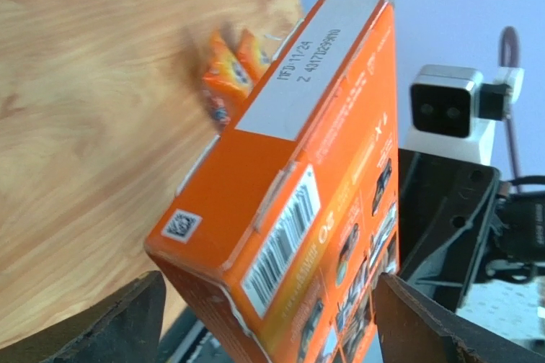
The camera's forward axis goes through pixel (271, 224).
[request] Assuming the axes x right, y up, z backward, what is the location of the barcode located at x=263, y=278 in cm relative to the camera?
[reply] (-0.2, -1.2, -10.7)
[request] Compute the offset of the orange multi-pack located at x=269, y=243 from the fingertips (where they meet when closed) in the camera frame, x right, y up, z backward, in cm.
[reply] (0.0, 1.5, 4.4)
